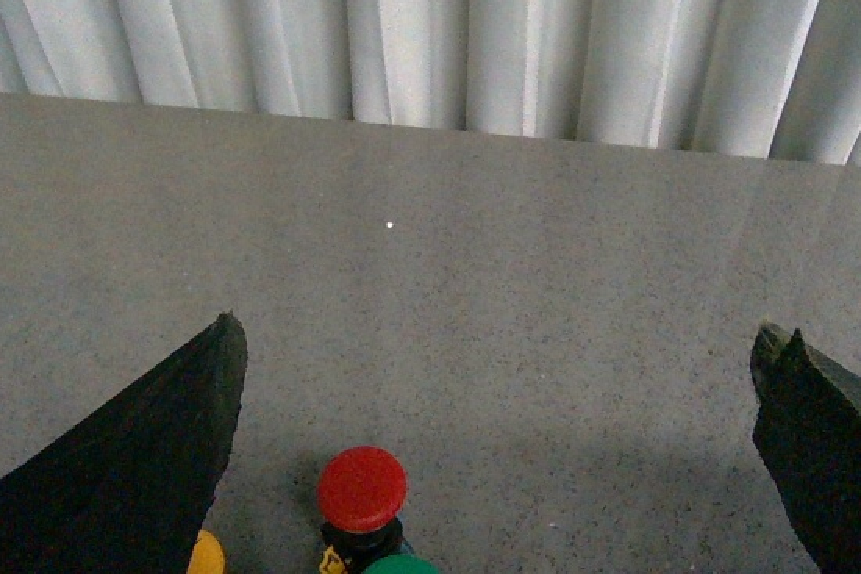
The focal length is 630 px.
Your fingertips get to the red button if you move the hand 4.0cm to the left, 16.3cm down and 9.2cm forward.
